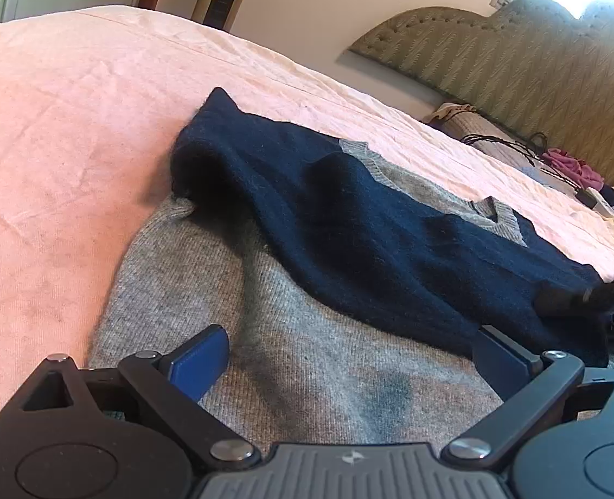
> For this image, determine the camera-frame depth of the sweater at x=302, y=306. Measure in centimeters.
approx. 17.5 cm
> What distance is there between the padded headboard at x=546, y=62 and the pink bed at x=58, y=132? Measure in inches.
approx. 60.2 in
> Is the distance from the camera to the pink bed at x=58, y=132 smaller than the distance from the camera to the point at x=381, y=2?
yes
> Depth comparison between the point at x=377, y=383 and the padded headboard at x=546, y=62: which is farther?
the padded headboard at x=546, y=62
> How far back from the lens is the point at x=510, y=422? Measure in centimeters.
approx. 6.4 cm
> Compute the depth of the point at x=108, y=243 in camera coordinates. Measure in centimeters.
approx. 16.6 cm
